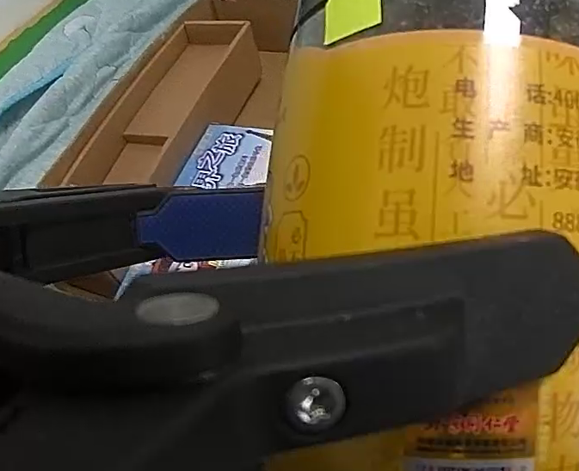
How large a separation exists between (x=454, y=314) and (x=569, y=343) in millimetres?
20

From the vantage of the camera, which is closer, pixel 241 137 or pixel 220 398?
pixel 220 398

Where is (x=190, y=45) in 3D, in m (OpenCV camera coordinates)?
(-0.109, -0.186, 0.517)

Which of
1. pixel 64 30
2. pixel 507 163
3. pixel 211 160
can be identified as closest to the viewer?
pixel 507 163

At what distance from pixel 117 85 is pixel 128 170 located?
0.089m

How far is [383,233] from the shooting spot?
7.6 cm

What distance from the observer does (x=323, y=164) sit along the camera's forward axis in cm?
8.4

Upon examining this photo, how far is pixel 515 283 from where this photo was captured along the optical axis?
0.061 m

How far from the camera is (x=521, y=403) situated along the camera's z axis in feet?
0.223

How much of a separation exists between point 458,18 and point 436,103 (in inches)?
0.58

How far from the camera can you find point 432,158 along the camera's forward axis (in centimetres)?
7.4

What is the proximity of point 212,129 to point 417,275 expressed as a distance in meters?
0.389

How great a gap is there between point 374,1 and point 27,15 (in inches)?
43.23

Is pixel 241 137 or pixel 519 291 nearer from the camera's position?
pixel 519 291

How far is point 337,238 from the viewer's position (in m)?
0.080

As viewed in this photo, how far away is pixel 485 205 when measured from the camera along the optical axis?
71mm

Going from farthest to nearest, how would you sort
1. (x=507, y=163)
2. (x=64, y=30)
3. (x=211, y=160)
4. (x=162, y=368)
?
(x=64, y=30), (x=211, y=160), (x=507, y=163), (x=162, y=368)

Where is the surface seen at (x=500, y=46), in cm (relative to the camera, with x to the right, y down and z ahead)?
(3.1, -2.9, 7.2)

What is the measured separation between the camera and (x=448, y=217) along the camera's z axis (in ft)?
0.239

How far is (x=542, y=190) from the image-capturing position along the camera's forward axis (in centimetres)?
7.1

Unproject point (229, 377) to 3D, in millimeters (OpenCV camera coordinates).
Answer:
(-7, 14, 52)

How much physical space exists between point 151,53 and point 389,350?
1.619 ft

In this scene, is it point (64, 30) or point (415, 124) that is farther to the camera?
point (64, 30)
